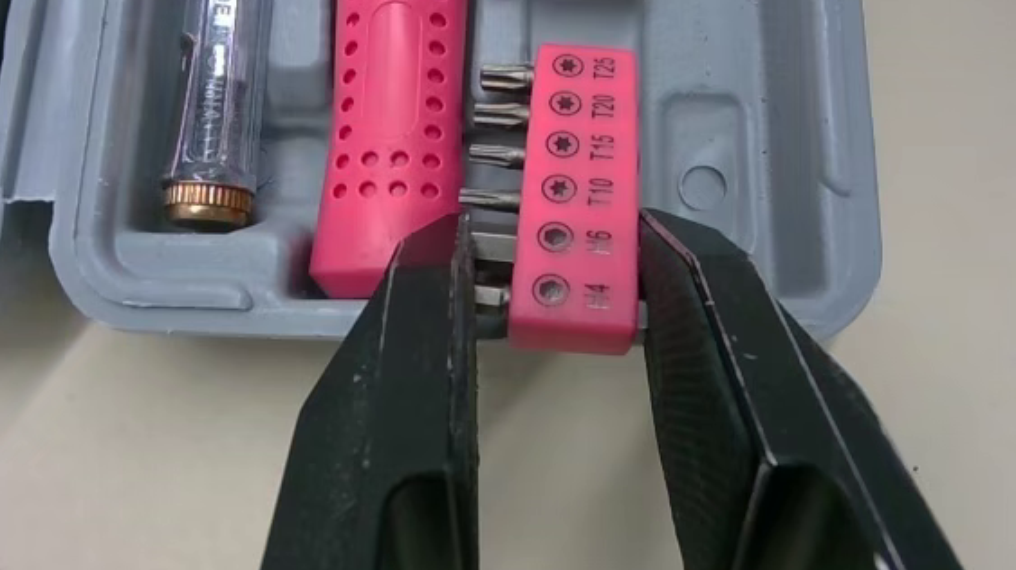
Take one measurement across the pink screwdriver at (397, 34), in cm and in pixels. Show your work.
True span ≈ 2.0 cm
Edge pixels: (334, 29), (464, 40)
Span in pixels = √((464 − 334)² + (40 − 29)²) = 130 px
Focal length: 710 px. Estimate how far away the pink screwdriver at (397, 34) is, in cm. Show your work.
Depth = focal length × true span ÷ span in pixels = 710 × 2.0 ÷ 130 = 10.9 cm
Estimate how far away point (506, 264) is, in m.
0.097
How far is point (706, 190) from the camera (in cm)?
11.1
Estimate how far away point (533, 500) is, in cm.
10.0
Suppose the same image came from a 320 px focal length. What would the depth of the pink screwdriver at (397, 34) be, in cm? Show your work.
Depth = focal length × true span ÷ span in pixels = 320 × 2.0 ÷ 130 = 4.9 cm
